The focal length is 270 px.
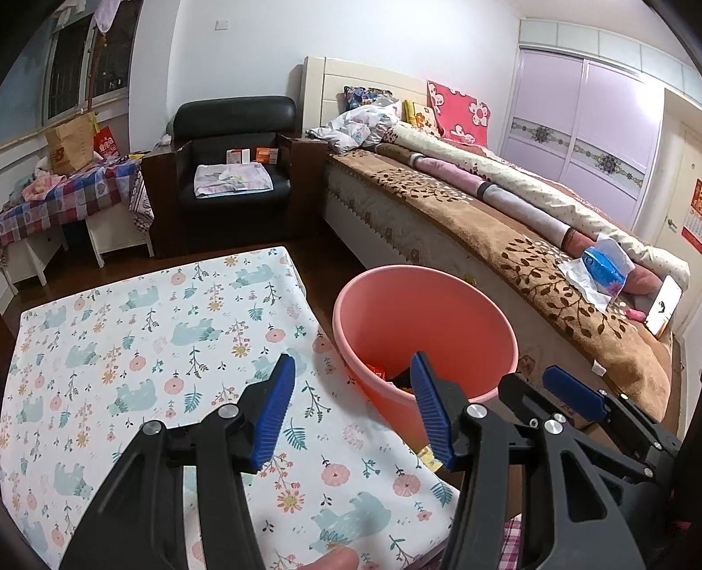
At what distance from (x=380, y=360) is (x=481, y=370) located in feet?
0.57

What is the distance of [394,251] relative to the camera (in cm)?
93.8

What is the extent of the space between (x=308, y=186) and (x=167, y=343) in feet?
3.85

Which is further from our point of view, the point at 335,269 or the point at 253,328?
the point at 335,269

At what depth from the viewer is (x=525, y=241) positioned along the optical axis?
593 mm

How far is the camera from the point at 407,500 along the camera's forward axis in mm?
164

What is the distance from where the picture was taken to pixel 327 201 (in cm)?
139.0

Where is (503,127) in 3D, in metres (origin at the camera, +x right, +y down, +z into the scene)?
(1.725, -1.799, 2.366)

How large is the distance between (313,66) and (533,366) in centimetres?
197.2

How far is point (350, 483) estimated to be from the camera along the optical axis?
17.8 cm

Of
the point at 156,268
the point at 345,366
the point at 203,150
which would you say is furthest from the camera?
the point at 203,150

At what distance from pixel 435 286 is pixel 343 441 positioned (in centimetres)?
25.8

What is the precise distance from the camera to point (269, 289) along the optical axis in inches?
14.29

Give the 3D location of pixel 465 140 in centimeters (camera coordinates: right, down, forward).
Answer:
(102.2, -129.9, 204.2)

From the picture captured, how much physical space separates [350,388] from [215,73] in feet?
6.56

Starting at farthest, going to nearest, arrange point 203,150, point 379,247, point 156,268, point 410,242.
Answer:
point 203,150, point 156,268, point 379,247, point 410,242

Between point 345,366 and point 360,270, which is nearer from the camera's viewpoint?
point 345,366

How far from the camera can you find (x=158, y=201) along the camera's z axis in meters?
0.99

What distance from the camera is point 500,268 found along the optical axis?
1.782ft

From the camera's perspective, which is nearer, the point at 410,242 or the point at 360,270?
the point at 410,242

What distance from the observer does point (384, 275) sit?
0.37 m

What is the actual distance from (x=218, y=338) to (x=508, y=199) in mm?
880

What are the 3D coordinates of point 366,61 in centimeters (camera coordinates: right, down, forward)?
(11.3, -164.7, 151.2)
